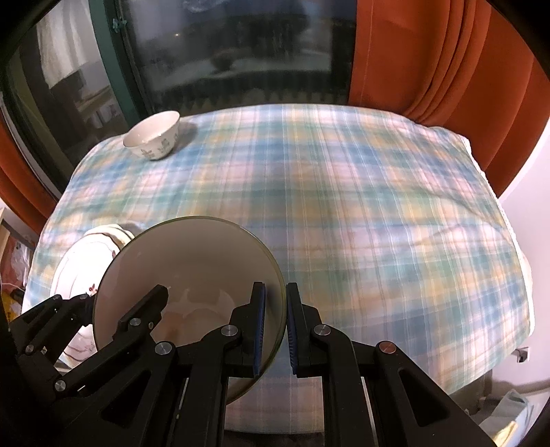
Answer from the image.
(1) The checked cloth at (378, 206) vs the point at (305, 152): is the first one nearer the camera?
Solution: Yes
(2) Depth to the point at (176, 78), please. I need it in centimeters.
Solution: 49.0 centimeters or so.
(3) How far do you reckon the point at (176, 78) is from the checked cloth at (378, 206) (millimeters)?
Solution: That's roughly 690 millimeters.
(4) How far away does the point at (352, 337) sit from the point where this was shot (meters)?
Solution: I'd estimate 0.204 meters.
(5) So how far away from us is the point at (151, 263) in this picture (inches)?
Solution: Approximately 5.4 inches.
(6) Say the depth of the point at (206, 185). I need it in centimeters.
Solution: Somewhere near 32.2 centimeters.
